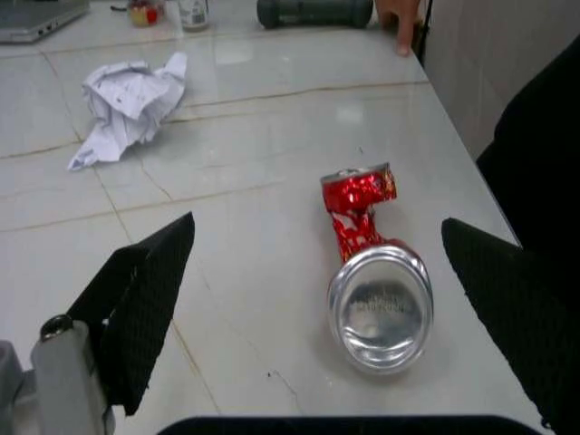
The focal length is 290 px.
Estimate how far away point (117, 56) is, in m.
0.484
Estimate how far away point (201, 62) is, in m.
0.459
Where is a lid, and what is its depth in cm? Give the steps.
Location: (379, 294)
Edge pixels: (331, 326), (431, 294)
Size in the image = √((431 - 331)² + (326 - 294)²) = 105 px
True size ≈ 5.4 cm
Distance = focal length · true size / size in the image = 290 · 5.4 / 105 = 14.9 cm
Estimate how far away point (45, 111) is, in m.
0.374
